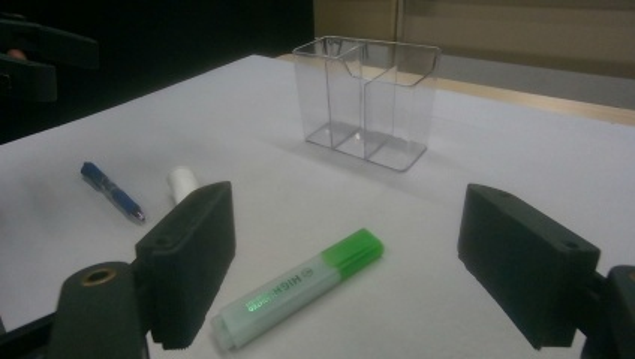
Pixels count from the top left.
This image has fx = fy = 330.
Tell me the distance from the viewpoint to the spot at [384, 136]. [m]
0.303 m
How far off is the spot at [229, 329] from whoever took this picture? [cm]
18.2 cm
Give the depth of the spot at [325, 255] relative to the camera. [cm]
22.1 cm
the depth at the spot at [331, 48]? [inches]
13.9 in
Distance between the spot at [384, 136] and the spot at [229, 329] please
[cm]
20.6 cm
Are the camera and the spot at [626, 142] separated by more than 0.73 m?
No
